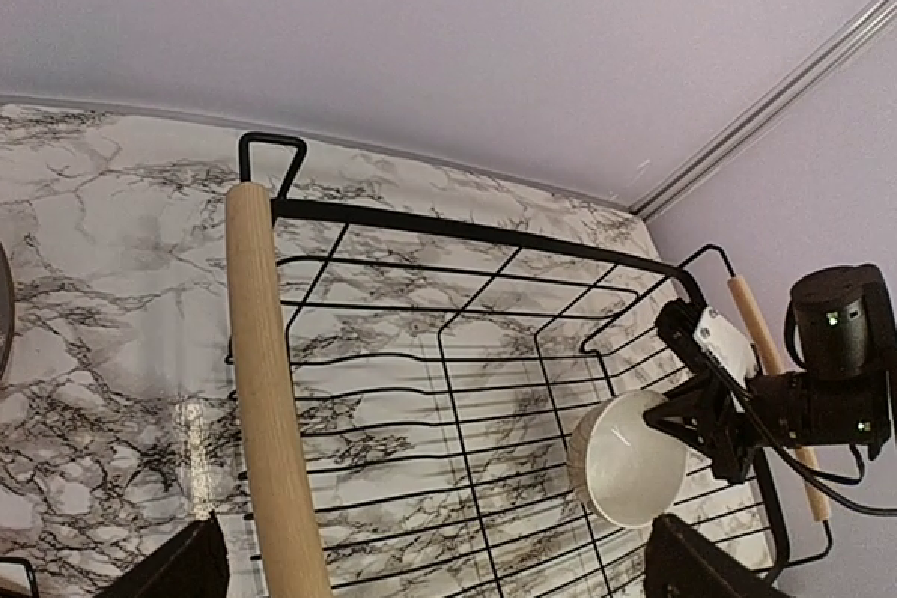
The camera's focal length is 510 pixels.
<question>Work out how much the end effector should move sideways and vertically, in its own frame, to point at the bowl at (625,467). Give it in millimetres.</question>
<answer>Right 172 mm and down 228 mm</answer>
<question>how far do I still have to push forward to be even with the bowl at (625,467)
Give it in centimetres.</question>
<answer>24.5 cm</answer>
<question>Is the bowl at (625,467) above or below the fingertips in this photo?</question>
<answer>Above</answer>
